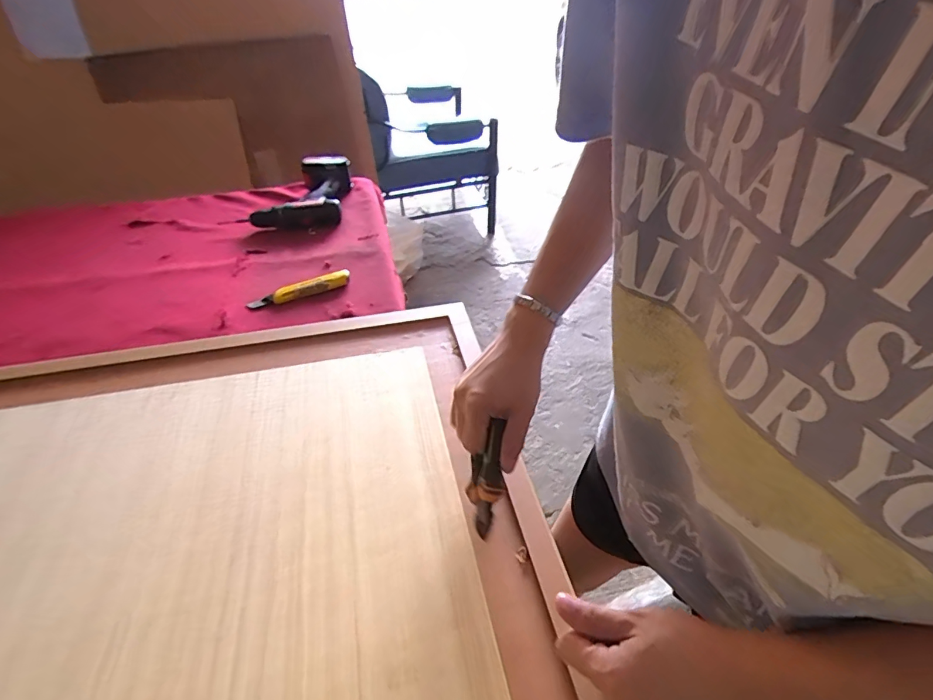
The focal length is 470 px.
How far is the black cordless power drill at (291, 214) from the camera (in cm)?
102.9
